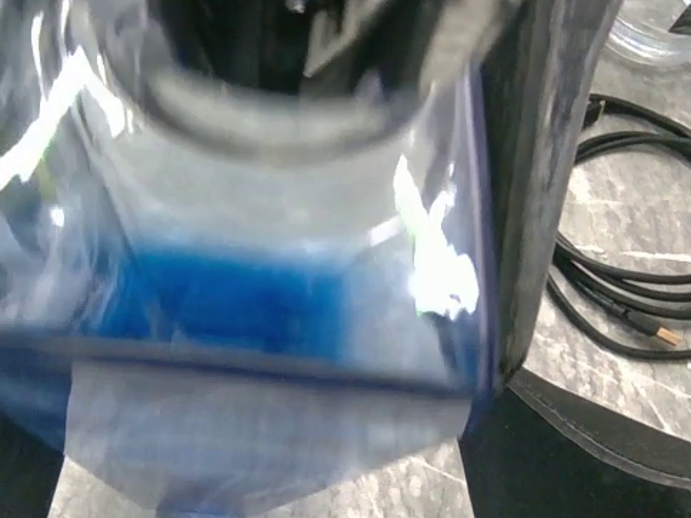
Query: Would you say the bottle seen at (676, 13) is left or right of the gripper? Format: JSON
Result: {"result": "right"}
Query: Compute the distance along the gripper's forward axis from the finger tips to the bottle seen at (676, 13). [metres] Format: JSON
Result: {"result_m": 0.331}
